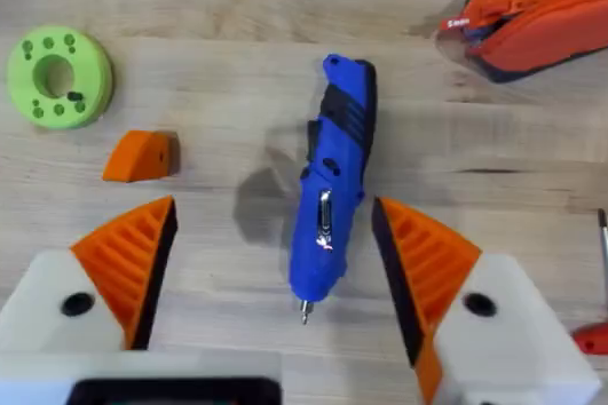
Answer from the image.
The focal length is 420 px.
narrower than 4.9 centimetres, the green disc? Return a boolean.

false

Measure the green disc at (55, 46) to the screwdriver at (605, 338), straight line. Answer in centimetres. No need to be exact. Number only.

53

